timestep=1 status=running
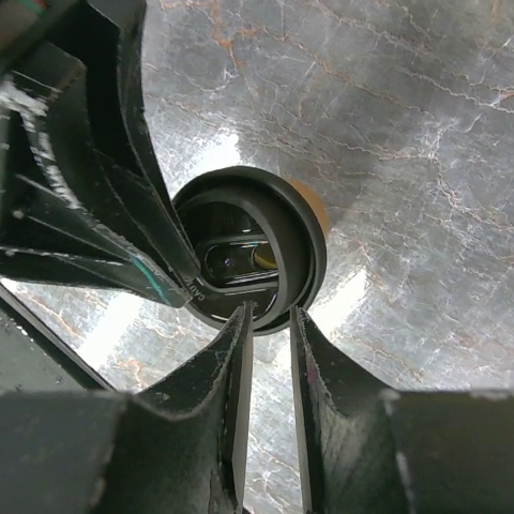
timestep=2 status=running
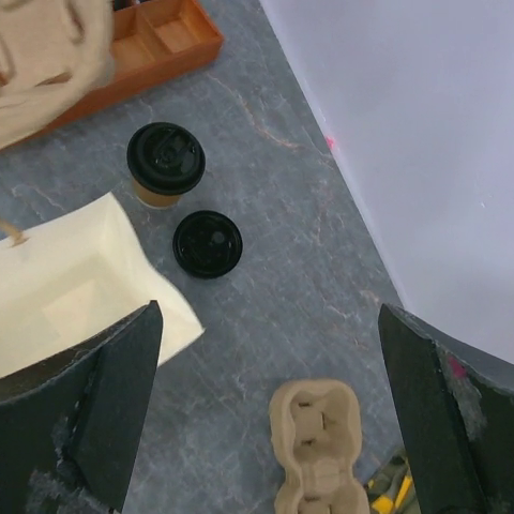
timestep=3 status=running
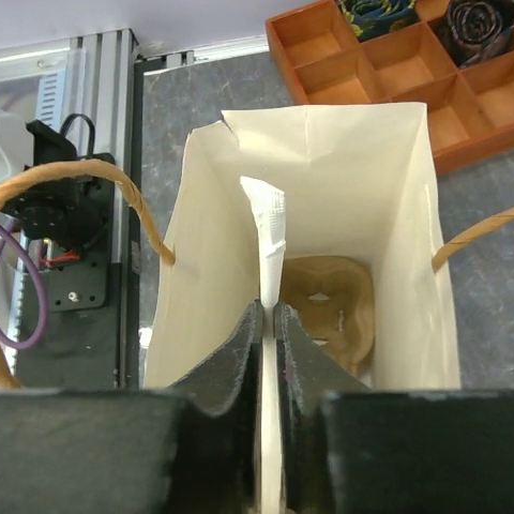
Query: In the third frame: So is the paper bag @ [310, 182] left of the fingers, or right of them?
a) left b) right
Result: b)
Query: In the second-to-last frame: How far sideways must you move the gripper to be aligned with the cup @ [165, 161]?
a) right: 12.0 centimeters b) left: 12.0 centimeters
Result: b)
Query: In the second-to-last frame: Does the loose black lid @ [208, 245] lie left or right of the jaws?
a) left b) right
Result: a)
